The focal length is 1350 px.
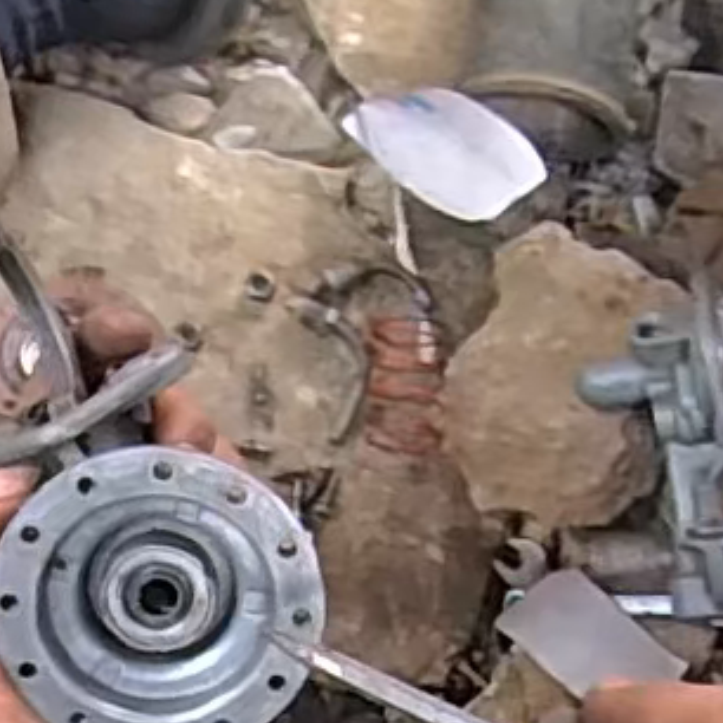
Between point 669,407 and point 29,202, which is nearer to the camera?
point 669,407

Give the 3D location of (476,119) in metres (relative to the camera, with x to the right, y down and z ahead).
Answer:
(0.049, -0.104, 0.597)

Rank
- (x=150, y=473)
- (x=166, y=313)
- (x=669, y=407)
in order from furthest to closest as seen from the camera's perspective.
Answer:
(x=166, y=313) > (x=669, y=407) > (x=150, y=473)

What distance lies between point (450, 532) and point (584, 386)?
0.284 feet

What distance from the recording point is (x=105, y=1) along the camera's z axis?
1.965 feet

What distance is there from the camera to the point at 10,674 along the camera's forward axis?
316 millimetres

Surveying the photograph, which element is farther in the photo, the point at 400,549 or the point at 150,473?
the point at 400,549

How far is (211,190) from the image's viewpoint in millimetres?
606

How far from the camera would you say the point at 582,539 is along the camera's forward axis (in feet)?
1.900

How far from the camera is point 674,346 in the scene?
529 mm

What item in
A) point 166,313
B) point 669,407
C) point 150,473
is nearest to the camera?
point 150,473

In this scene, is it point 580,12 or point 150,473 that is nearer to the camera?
point 150,473

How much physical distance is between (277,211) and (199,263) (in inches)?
1.65

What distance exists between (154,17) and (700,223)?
25.7 centimetres

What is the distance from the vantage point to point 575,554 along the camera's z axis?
0.580 metres

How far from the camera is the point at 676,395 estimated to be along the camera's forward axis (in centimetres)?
52.8

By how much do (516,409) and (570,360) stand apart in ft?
0.104

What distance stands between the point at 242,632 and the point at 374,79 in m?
0.368

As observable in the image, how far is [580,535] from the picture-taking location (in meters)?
0.581

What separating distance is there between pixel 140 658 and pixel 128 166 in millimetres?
328

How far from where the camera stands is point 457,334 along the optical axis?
0.595m

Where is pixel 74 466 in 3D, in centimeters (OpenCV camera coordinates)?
(-6.6, 2.4, 30.9)

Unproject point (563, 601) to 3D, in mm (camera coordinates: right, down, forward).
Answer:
(84, 99, 559)
